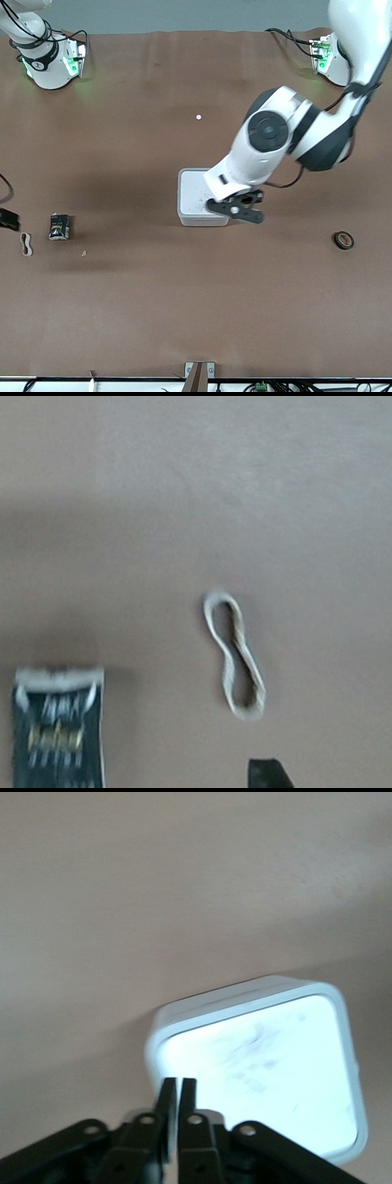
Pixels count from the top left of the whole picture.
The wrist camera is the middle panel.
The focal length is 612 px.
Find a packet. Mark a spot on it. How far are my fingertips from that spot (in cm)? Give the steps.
Where the fingertips would meet: pixel (69, 772), depth ≈ 16.4 cm
Packet: pixel (59, 735), depth ≈ 35.1 cm
Forward = object depth − fingertip depth = 35.1 − 16.4 = 18.7 cm
Right of the fingertips ≈ -1.8 cm
Down from the fingertips ≈ 4.6 cm
Distance = √(forward² + right² + down²) = √(18.7² + (-1.8)² + 4.6²) = 19.3 cm
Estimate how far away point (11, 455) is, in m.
0.359
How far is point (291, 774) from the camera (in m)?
0.368
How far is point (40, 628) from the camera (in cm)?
37.0
